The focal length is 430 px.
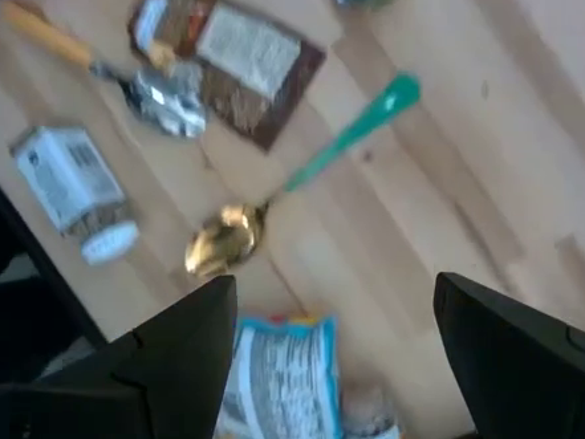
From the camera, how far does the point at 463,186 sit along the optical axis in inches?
10.65

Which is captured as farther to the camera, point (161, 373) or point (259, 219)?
point (259, 219)

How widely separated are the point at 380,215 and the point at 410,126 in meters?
0.061

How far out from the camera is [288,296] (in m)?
0.325

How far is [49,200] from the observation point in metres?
0.319

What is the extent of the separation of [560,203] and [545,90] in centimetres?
6.8

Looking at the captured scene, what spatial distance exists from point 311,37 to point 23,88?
247mm

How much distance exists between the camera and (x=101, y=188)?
0.326 m

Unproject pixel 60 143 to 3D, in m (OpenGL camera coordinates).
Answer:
(-0.168, 0.055, -0.315)

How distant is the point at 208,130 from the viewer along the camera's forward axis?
0.316m

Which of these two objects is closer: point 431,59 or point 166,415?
point 166,415

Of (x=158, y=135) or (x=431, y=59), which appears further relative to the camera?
(x=158, y=135)

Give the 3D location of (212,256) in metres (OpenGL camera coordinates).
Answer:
(-0.056, -0.026, -0.306)

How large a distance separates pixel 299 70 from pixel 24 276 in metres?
0.318

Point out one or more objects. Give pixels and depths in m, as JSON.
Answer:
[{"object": "green handle", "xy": [320, 167], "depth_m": 0.295}, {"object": "blue-and-white packet", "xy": [279, 385], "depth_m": 0.287}]

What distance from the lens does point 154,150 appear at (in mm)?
333

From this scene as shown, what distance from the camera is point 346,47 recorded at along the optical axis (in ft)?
0.900

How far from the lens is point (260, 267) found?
1.070 ft
